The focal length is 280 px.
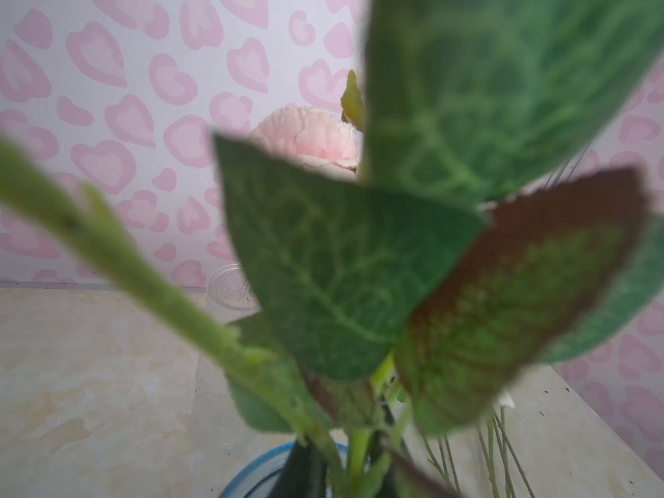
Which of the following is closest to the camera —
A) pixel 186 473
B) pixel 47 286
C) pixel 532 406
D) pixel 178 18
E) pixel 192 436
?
pixel 186 473

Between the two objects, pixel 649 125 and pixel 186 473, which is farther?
pixel 649 125

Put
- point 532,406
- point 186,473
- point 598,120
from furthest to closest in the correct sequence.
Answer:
point 532,406
point 186,473
point 598,120

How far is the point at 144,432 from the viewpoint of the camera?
0.327 metres

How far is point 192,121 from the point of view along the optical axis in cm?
42.8

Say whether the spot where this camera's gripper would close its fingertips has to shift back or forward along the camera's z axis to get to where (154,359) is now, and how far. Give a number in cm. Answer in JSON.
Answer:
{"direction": "forward", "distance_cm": 30.6}

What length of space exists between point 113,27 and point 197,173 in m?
0.184

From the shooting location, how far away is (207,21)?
379 millimetres

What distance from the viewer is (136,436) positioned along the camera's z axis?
0.322m

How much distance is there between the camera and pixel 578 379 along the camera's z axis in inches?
23.84

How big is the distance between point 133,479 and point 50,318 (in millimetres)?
262

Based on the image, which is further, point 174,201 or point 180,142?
point 174,201

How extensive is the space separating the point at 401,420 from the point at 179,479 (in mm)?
307

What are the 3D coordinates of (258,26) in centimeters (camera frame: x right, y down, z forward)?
(-10.1, -29.1, 39.6)

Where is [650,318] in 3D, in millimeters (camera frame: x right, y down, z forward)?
(620, 127, 508)

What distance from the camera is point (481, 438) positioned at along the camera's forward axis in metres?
0.410

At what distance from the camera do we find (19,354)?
36.5cm

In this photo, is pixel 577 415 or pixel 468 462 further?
pixel 577 415

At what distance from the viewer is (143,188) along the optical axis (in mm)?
453

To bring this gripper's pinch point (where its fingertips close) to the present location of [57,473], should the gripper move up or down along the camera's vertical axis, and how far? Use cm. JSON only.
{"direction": "down", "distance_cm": 15.1}

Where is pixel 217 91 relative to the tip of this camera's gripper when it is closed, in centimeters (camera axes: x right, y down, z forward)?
(-17.1, -26.7, 32.5)

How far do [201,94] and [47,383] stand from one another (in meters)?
0.391

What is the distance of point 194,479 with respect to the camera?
301 millimetres

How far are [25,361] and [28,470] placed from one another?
0.446 feet

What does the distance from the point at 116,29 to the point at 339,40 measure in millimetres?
289

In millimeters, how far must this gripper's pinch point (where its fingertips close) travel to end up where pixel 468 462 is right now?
416

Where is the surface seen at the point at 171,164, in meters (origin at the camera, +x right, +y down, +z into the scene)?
(-0.247, -0.123, 0.448)
